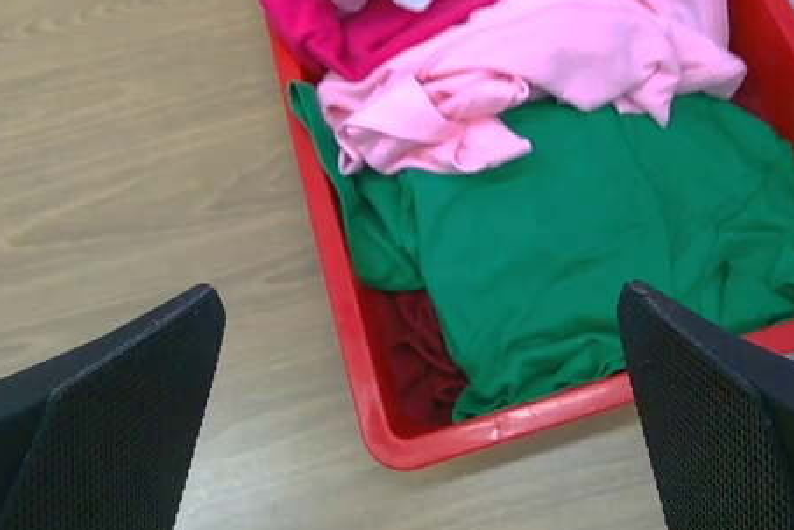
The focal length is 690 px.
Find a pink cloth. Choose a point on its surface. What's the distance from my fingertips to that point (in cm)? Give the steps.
Where the fingertips would meet: pixel (414, 300), depth ≈ 14.9 cm
Pink cloth: pixel (635, 46), depth ≈ 37.5 cm
Ahead = object depth - fingertip depth = 37.5 - 14.9 = 22.6 cm
Right of the fingertips ≈ 11.1 cm
Down from the fingertips ≈ -10.8 cm
Total distance = sqrt(ahead^2 + right^2 + down^2) = sqrt(22.6^2 + 11.1^2 + (-10.8)^2) = 27.4 cm
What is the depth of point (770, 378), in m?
0.091
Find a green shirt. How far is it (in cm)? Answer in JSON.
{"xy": [701, 209], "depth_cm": 37.4}
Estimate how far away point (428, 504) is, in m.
0.371
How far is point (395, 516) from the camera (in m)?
0.369
